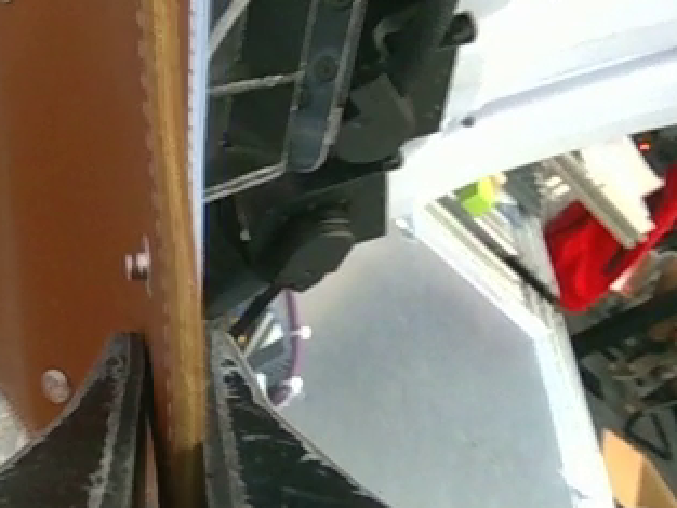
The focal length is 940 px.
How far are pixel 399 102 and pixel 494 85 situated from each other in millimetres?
60

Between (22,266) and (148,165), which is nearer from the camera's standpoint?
(148,165)

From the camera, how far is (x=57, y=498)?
3.16 inches

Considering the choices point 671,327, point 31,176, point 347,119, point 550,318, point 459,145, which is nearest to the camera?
point 31,176

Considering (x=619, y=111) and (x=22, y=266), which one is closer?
(x=22, y=266)

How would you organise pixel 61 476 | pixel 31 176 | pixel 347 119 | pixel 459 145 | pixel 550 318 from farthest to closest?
pixel 550 318 → pixel 459 145 → pixel 347 119 → pixel 31 176 → pixel 61 476

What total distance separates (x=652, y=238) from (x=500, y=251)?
1.940 feet

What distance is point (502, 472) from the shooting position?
748 mm

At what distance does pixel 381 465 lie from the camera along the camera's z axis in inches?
23.96

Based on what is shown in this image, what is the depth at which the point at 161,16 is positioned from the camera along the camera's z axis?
116 millimetres

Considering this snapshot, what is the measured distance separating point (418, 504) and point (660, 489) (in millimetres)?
2845

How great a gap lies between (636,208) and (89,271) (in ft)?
4.745

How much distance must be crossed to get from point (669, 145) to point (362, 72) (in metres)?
1.239

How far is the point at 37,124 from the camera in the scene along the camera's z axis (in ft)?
0.471

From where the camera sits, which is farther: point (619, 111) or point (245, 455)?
point (619, 111)

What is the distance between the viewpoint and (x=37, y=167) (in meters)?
0.147

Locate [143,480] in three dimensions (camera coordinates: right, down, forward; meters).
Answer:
(-0.018, 0.021, 0.086)

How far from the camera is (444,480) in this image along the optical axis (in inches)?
26.22

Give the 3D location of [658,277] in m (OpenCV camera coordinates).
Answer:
(1.164, 0.086, 3.714)

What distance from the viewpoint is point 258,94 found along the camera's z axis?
22.9 centimetres

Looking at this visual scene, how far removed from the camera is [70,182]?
13.9 centimetres

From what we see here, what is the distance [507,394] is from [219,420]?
0.750 m

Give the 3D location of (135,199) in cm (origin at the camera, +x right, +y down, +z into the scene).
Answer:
(-2.8, -0.7, 12.5)
